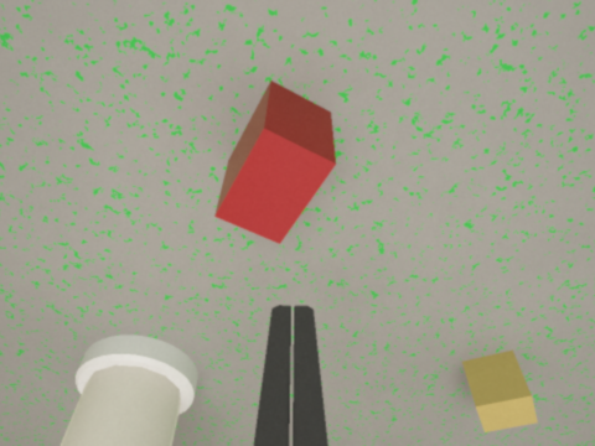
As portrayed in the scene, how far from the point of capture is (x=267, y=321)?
0.340 metres

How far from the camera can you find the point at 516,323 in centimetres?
33.8

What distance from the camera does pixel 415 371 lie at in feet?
1.229

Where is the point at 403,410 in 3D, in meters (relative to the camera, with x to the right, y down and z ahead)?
(0.091, 0.162, 0.410)

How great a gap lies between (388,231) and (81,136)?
18.0cm

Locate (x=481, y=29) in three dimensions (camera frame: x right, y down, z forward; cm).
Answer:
(8.3, -8.7, 21.4)

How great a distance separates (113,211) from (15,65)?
91 millimetres

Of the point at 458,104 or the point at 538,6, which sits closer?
the point at 538,6

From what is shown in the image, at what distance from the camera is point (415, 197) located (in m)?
0.272

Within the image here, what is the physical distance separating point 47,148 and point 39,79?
1.52 inches

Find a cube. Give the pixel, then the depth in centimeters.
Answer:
(500, 392), 33.7 centimeters

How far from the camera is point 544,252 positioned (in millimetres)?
296

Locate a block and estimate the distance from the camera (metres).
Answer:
(277, 164), 0.200 metres

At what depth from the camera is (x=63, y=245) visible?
29.8cm

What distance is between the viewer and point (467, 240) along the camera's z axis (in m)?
0.291

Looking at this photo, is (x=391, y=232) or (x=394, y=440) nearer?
(x=391, y=232)

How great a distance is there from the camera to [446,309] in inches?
12.97

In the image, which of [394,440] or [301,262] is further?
[394,440]

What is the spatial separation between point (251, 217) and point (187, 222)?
0.080 meters
